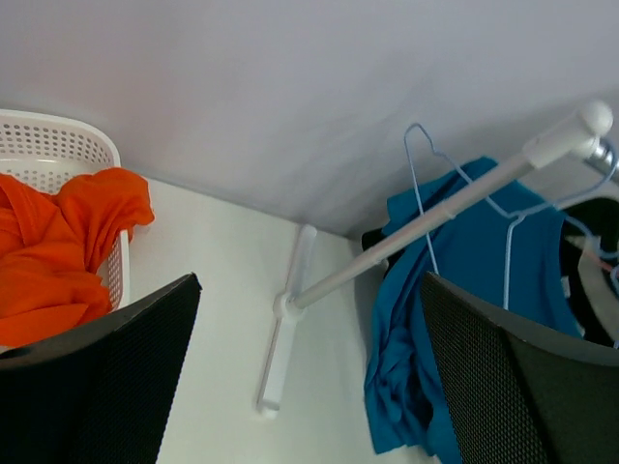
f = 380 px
- How far is it from the spot at (x=357, y=145) over to the spot at (x=349, y=298), in cm? A rough figure will do. Use a full sentence.
- The spot at (x=357, y=145) and the spot at (x=349, y=298) sit about 31 centimeters from each other.
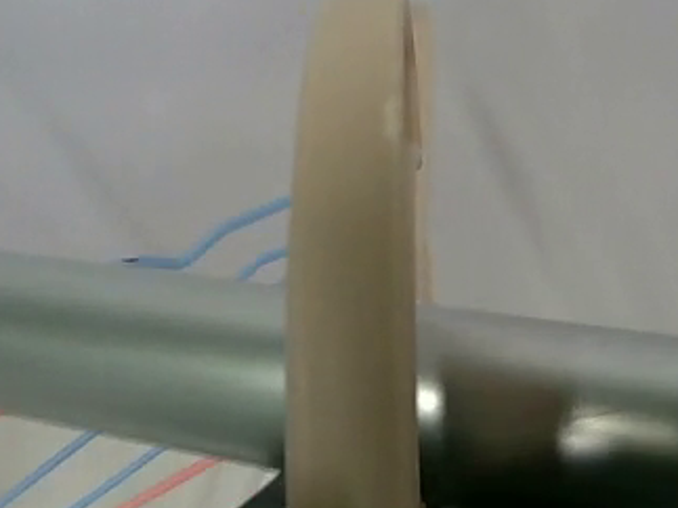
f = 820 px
- How far is it from the spot at (x=370, y=422) over to the spot at (x=565, y=187), in cm? A rough figure will do. Use a full sentence.
- The spot at (x=370, y=422) and the spot at (x=565, y=187) sit about 42 centimeters from each other.
